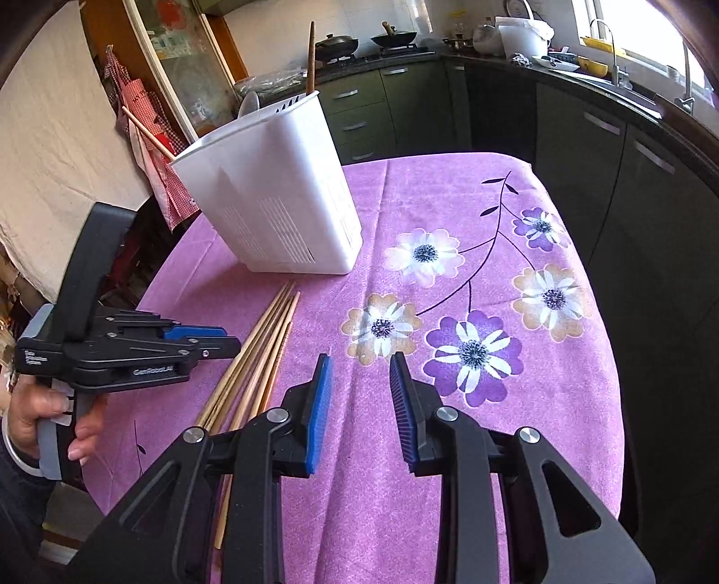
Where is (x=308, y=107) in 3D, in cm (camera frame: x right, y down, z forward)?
(-3.3, -12.7, 15.3)

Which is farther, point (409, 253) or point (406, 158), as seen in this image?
point (406, 158)

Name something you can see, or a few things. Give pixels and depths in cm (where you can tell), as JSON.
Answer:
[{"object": "printed flowers", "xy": [471, 354], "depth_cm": 18.0}, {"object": "darker brown handle", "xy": [310, 59]}, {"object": "table run dark green cabinets", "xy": [368, 112], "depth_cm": 141.4}]

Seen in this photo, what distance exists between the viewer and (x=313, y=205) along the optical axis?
19.5 centimetres

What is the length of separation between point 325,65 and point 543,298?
1.96 m

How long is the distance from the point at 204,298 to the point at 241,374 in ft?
0.46

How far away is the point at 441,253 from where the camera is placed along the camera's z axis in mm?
245

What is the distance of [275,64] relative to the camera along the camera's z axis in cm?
142.5

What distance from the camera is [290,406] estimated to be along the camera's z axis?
3.39 inches

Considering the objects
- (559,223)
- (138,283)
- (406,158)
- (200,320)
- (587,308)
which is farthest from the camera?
(138,283)

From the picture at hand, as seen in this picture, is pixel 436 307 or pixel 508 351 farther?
pixel 436 307

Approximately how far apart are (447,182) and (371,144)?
1.53 meters

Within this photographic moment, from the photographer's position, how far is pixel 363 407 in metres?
0.18

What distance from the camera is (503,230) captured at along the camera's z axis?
24.2 cm

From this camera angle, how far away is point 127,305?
69.02 inches

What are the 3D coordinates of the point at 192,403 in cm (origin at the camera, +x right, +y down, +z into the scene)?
(-15.7, 10.2, 21.6)

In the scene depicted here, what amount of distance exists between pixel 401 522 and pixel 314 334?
0.16 m

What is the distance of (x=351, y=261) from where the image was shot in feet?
0.83
